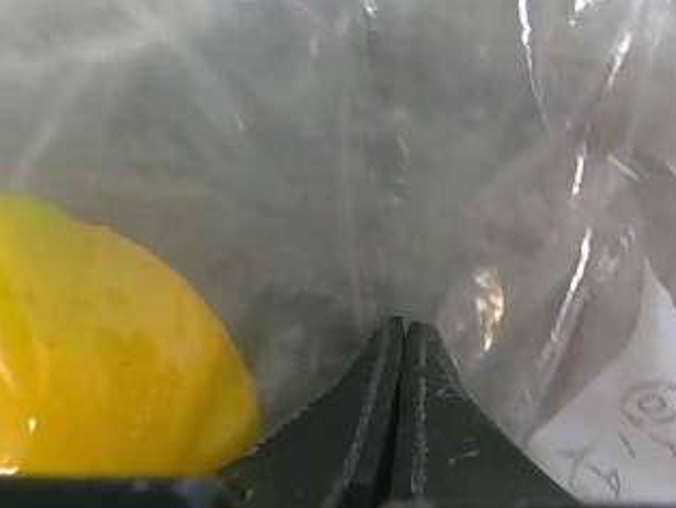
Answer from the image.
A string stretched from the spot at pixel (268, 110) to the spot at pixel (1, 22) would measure 4 cm.
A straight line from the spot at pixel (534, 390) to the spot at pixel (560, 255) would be 3 cm long.
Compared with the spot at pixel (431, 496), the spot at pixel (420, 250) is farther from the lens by 7 cm.
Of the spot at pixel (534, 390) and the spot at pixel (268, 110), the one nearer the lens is the spot at pixel (268, 110).
